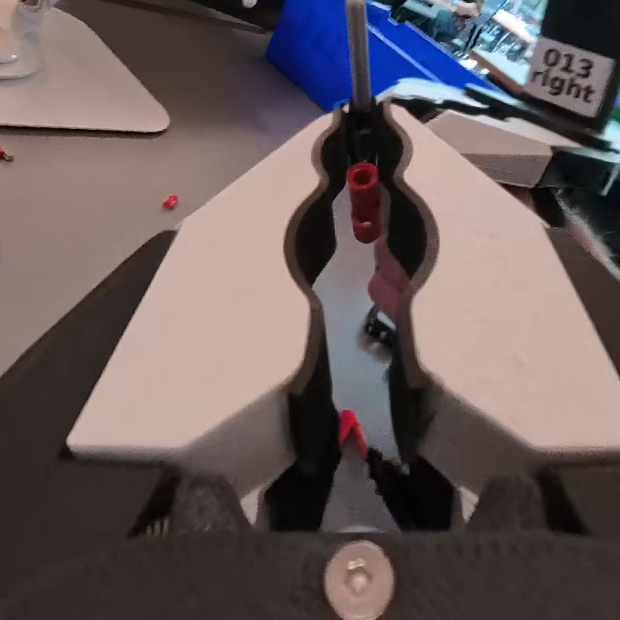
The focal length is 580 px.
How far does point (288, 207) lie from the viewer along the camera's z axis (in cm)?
9.9

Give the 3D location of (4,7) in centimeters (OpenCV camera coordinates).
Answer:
(-21.5, -21.7, 39.7)

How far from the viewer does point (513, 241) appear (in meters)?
0.089

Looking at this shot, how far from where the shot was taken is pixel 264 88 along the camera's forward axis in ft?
1.841

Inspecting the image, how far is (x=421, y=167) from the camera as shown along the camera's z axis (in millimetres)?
104

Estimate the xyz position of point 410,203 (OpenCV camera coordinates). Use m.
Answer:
(0.018, -0.019, 0.098)

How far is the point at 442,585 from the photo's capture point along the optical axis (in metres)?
0.055

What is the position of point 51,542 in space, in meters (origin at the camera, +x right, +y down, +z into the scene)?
(-0.024, 0.020, 0.064)

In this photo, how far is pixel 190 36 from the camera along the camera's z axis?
1.843ft

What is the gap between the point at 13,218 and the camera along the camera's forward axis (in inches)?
10.87

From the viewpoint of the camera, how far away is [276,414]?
0.241ft

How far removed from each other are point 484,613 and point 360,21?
113mm

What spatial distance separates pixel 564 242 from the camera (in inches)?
3.47
